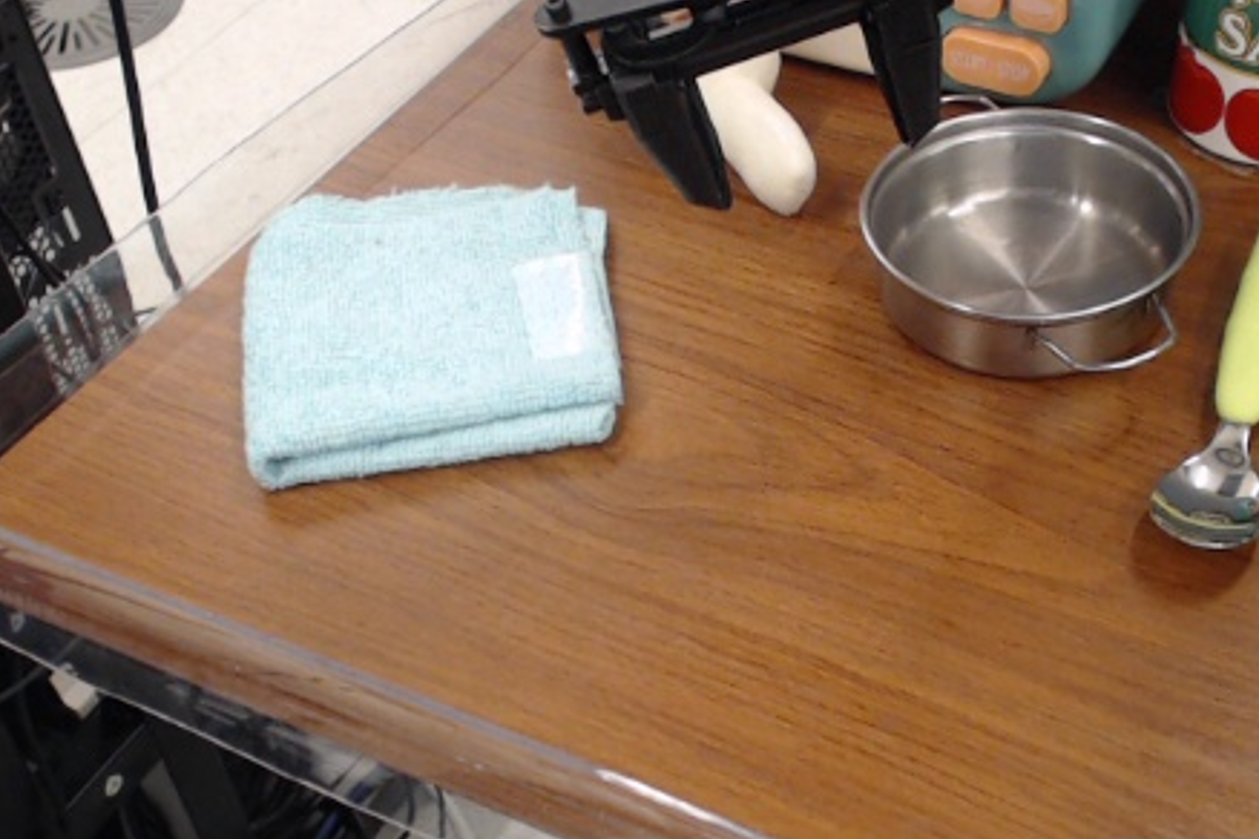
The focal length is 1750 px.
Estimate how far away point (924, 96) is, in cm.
43.6
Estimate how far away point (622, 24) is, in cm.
41.6
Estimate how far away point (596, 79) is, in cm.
41.9
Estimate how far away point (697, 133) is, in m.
0.43
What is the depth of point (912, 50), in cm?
42.2
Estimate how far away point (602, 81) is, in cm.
42.0
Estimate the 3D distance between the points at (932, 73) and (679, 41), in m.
0.06
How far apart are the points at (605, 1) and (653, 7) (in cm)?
1.3
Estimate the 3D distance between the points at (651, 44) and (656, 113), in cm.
1.7
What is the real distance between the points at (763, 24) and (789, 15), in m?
0.007
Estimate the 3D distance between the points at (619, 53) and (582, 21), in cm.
1.4
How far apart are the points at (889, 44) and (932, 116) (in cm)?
2.9
